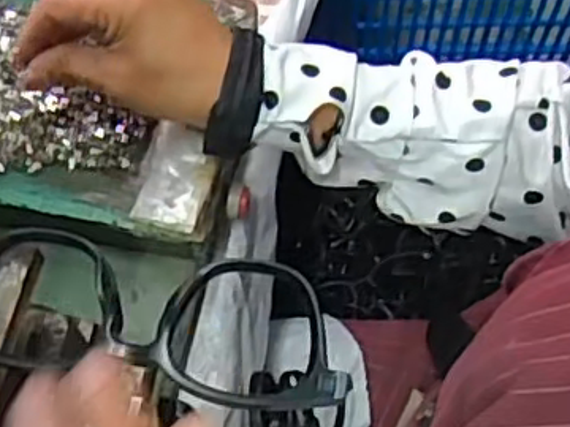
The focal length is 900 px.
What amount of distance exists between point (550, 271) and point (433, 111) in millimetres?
126

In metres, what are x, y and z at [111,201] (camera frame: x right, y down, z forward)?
(-0.087, -0.006, 0.455)

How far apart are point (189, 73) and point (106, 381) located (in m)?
0.192

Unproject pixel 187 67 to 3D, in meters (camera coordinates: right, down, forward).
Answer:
(-0.046, -0.069, 0.423)

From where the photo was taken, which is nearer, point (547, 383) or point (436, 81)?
point (547, 383)

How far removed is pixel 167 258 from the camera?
46.9 cm

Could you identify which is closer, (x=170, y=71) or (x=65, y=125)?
(x=170, y=71)

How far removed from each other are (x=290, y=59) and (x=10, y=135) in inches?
6.07

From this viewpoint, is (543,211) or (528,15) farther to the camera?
(528,15)

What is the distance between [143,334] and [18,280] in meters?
0.145

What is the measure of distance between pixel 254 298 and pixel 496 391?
26.4 centimetres

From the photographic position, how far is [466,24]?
113.2 cm

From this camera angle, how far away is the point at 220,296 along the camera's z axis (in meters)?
0.506

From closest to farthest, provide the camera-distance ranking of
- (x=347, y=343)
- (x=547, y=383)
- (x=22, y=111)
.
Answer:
(x=547, y=383) < (x=22, y=111) < (x=347, y=343)

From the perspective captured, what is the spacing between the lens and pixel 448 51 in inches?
46.69

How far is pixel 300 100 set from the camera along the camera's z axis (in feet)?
1.413

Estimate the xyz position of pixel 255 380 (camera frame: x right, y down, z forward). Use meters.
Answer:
(-0.017, 0.097, 0.523)

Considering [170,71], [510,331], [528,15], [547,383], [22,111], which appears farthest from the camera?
[528,15]

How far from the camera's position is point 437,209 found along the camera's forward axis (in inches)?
18.27

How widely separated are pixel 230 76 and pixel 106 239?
10.9 cm

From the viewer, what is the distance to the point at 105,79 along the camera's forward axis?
429mm

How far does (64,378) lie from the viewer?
0.275m

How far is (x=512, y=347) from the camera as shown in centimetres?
32.0
